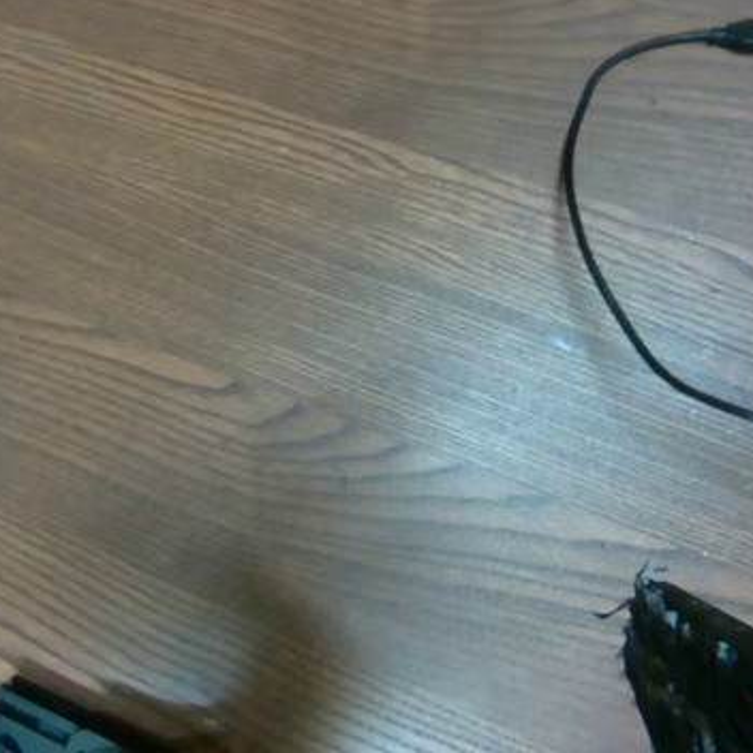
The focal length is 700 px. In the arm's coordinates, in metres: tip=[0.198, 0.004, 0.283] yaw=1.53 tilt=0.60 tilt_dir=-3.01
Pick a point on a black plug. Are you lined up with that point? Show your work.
Black plug: at (751, 37)
Going straight down, the gripper lands at: (352, 501)
Offset right in the image ≈ 0.220 m
Offset up in the image ≈ 0.255 m
Image right, in the arm's axes = (cos(yaw), sin(yaw)) = (cos(1.53), sin(1.53)) = (0.041, 0.999)
Image up, in the arm's axes = (-sin(yaw), cos(yaw)) = (-0.999, 0.041)
Move = offset right × image right + offset up × image up = 0.220 × (0.041, 0.999) + 0.255 × (-0.999, 0.041) = (-0.246, 0.230) m
New position = tip + move = (0.198, 0.004) + (-0.246, 0.230) = (-0.048, 0.234) m
Distance to move = √((-0.246)² + 0.230²) = 0.337 m
Lined up (within 0.02 m)? 0.337 ≥ 0.02, so no
